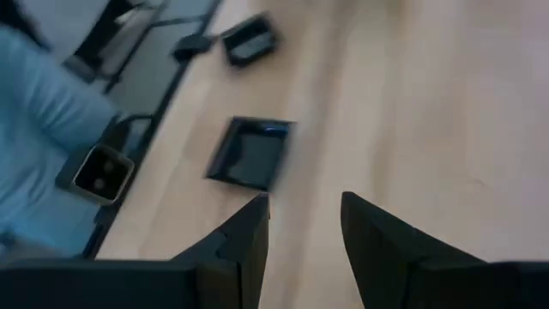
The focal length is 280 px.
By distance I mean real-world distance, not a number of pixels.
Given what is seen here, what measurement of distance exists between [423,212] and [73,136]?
0.967 feet

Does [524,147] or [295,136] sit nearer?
[524,147]

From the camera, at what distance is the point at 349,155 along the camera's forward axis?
0.700ft

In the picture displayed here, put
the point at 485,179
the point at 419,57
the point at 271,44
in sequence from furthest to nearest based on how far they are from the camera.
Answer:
the point at 271,44
the point at 419,57
the point at 485,179

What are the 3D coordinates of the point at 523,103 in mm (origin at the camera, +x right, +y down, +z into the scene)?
(172, -36, 190)

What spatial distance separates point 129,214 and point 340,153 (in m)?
0.199

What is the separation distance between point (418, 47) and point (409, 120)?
7.8 cm

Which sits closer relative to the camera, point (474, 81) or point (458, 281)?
point (458, 281)

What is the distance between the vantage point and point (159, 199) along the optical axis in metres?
0.252

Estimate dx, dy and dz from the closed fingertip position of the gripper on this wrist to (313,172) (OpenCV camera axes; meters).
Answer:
(0.019, -0.005, 0.107)

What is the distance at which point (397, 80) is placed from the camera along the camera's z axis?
232 mm

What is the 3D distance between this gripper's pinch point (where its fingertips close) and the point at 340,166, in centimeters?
10.9

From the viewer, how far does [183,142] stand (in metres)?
0.279

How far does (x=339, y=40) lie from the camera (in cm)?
27.8

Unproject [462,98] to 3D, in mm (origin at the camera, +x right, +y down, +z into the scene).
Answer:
(140, -43, 206)

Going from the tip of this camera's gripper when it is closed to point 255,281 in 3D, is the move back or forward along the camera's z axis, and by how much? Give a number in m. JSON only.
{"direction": "back", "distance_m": 0.033}

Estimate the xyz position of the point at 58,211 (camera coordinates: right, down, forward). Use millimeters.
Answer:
(-191, 49, 242)

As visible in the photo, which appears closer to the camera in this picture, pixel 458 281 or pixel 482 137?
pixel 458 281

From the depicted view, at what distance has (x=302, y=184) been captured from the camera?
0.214 metres

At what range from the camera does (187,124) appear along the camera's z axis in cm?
29.1

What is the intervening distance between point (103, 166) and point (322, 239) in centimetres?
20.0

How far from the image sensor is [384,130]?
214mm

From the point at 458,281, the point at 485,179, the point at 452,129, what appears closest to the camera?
the point at 458,281

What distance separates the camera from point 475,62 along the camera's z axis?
217 millimetres

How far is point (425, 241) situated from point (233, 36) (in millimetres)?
305

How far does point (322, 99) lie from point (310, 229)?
0.116 m

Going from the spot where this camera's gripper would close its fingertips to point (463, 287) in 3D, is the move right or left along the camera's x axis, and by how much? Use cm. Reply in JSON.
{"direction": "right", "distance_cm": 2.0}
